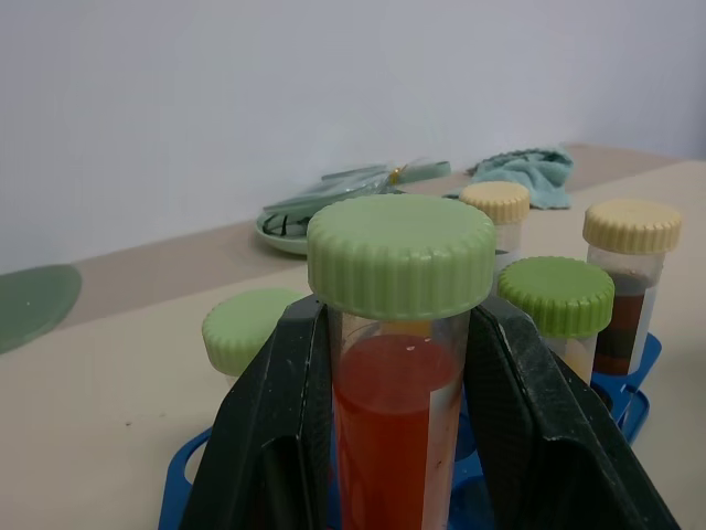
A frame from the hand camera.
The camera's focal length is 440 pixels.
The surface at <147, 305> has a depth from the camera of 16.4 inches.
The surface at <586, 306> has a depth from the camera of 4.8 inches.
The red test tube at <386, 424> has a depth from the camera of 3.3 inches.
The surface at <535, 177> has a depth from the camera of 23.4 inches.
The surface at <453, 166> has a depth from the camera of 29.0 inches.
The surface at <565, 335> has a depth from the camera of 4.9 inches.
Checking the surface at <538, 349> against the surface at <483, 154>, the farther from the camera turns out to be the surface at <483, 154>.
